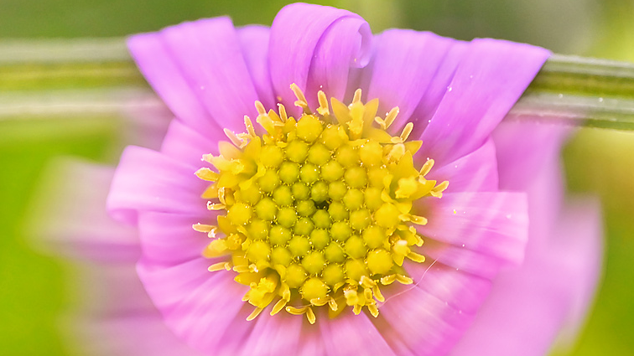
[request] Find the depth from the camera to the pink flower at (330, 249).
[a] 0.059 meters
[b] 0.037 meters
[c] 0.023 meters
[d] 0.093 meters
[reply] b
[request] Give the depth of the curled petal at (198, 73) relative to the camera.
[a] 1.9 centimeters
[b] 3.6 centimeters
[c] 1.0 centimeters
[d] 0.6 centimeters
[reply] b
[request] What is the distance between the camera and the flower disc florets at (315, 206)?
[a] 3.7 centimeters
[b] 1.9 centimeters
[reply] a
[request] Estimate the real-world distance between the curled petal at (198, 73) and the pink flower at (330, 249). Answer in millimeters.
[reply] 8 millimeters
